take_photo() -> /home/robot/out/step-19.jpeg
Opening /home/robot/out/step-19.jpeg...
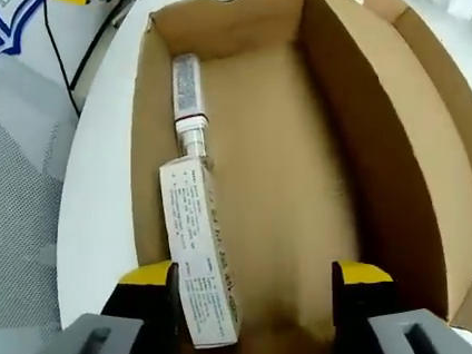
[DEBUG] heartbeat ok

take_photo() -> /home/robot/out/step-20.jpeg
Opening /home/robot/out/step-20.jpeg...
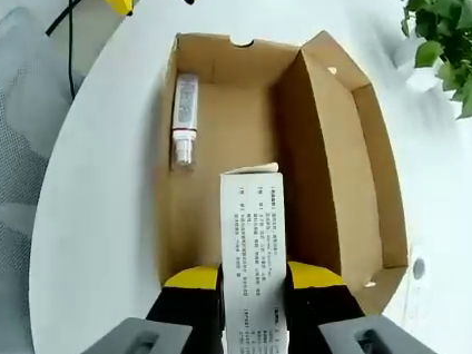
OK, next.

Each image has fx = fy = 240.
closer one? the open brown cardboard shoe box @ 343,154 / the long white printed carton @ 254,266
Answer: the long white printed carton
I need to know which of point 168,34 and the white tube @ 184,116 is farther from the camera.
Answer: point 168,34
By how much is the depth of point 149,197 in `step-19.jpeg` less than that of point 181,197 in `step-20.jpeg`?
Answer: 0.122 m
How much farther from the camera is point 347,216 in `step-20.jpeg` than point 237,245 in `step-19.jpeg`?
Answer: 0.030 m
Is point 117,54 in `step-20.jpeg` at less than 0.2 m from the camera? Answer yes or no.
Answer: no
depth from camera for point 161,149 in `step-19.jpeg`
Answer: about 0.166 m
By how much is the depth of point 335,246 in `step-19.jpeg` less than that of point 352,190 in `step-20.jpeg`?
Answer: 0.065 m
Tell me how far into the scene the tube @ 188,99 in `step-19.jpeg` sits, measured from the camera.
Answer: about 0.197 m
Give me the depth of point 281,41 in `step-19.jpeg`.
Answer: about 0.224 m
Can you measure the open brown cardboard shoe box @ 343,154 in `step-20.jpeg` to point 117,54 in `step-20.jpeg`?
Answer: about 0.349 m
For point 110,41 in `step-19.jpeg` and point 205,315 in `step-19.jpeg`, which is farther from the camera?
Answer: point 110,41 in `step-19.jpeg`
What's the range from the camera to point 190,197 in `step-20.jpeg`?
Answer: about 0.258 m
